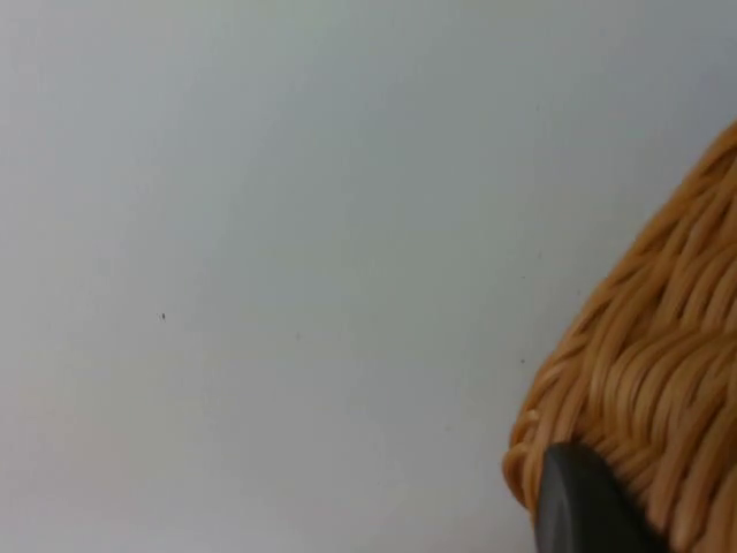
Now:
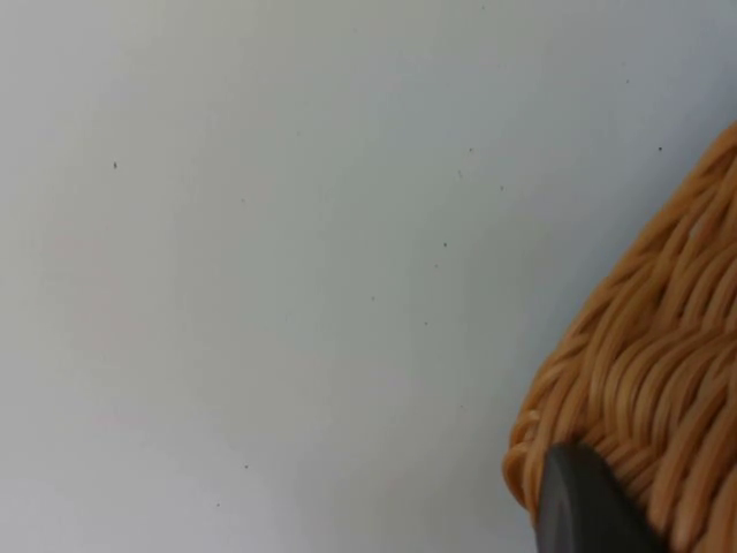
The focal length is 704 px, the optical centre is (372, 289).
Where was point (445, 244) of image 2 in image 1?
[524, 365]
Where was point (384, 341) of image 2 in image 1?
[467, 481]
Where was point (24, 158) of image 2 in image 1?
[70, 321]
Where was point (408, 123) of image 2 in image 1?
[469, 241]
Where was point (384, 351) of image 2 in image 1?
[468, 494]
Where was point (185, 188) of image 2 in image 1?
[237, 334]
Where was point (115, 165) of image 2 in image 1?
[164, 318]
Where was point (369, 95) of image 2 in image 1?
[424, 216]
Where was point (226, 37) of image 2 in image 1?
[271, 177]
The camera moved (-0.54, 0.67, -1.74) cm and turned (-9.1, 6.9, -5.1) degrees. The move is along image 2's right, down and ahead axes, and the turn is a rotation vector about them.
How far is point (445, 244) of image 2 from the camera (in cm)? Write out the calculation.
Match in image 1: (524, 365)
Lens distortion: small
With the camera's turn undone = (524, 365) rotated by (9.1, -6.9, 5.1) degrees = (434, 262)
Shift in y = 262 - 244 = 18 px
Pixels from centre = 262 - 289 = -27 px
Depth = (focal length * move down - pixels from centre * move ahead) / shift = (704 * 0.67 - (-27) * (-1.74)) / 18 = (471.68 - 46.98) / 18 = 424.7 / 18 = 23.6 cm
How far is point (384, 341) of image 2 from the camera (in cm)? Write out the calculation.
Match in image 1: (467, 481)
Lens distortion: small
With the camera's turn undone = (467, 481) rotated by (9.1, -6.9, 5.1) degrees = (368, 368)
Shift in y = 368 - 341 = 27 px
Pixels from centre = 368 - 289 = 79 px
Depth = (focal length * move down - pixels from centre * move ahead) / shift = (704 * 0.67 - 79 * (-1.74)) / 27 = (471.68 - (-137.46)) / 27 = 609.14 / 27 = 22.6 cm
